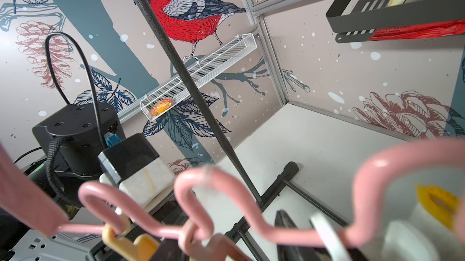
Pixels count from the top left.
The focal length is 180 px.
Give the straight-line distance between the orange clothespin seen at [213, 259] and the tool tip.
0.8 inches
